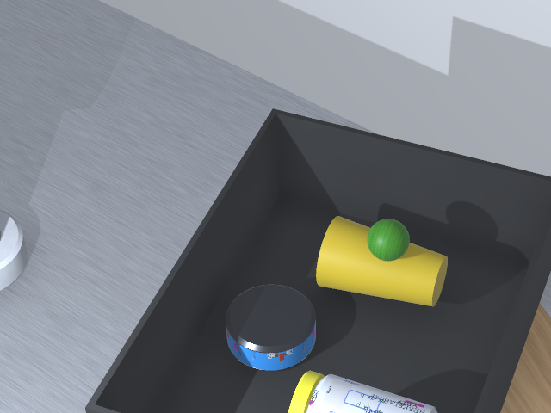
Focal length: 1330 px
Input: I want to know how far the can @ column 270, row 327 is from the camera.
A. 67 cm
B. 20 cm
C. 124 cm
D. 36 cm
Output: C
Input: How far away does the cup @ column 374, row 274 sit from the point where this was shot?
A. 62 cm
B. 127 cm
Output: B
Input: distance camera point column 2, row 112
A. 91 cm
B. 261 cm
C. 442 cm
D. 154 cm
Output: D
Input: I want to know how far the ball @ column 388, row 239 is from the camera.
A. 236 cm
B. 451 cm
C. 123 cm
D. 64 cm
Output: C
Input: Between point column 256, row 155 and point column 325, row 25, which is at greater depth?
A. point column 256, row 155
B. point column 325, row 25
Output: B
